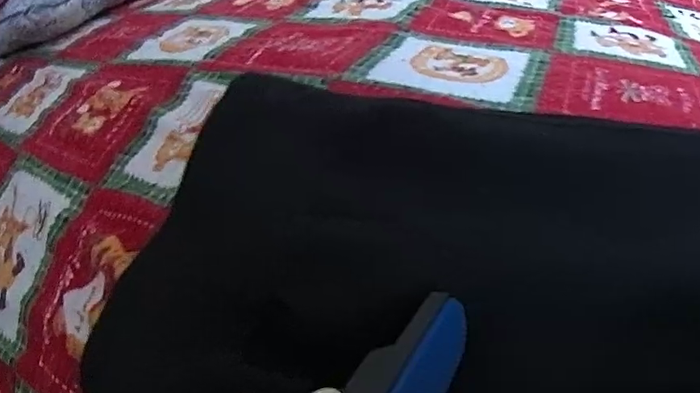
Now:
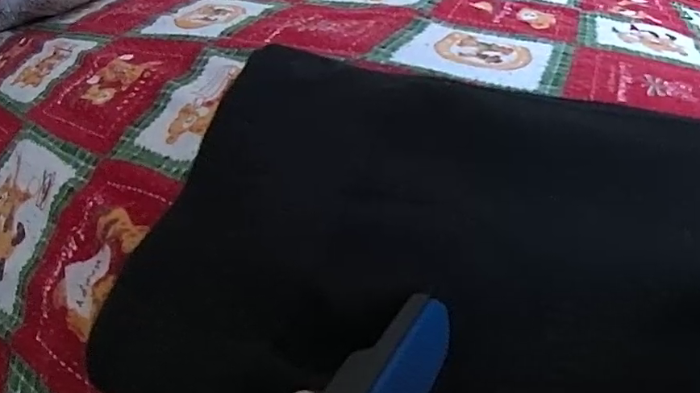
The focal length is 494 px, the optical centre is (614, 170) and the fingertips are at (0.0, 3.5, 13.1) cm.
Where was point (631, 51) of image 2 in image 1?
[608, 55]
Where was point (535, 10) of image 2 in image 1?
[514, 17]
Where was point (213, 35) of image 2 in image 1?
[196, 58]
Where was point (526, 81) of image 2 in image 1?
[500, 94]
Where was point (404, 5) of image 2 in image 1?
[383, 19]
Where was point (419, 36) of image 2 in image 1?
[396, 51]
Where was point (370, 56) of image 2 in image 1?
[346, 75]
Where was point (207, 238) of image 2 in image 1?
[191, 267]
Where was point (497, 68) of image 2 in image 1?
[472, 81]
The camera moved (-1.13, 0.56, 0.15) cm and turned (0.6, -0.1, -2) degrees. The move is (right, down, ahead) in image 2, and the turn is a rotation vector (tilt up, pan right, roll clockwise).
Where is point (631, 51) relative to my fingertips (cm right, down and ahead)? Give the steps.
Same point in image 1: (608, 55)
Lens distortion: small
With the camera's turn undone = (608, 55) rotated by (-0.6, 0.1, 2) degrees = (613, 60)
Shift in x = 613 - 631 = -18 px
Pixels from centre = 613 - 614 = -1 px
Depth = (focal length · move right - pixels from centre · move ahead) / shift = (494 · (-1.13) - (-1) · 0.15) / (-18) = (-558.22 - (-0.15)) / (-18) = -558.07 / (-18) = 31.0 cm
Right of the camera ≈ 1.0 cm
Down from the camera ≈ -7.7 cm
From the fingertips = (right, down, depth) - fingertips = (1.0, -7.7, 31.0) - (0.0, 3.5, 13.1) = (1.0, -11.2, 17.9) cm
Between the fingers? no
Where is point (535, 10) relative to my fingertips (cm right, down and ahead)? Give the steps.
Same point in image 1: (514, 17)
Lens distortion: too large to triangulate
Depth by eye ≈ 34.4 cm
Right of the camera ≈ -5.8 cm
Down from the camera ≈ -11.7 cm
From the fingertips = (right, down, depth) - fingertips = (-5.8, -11.7, 34.4) - (0.0, 3.5, 13.1) = (-5.8, -15.2, 21.3) cm
Between the fingers? no
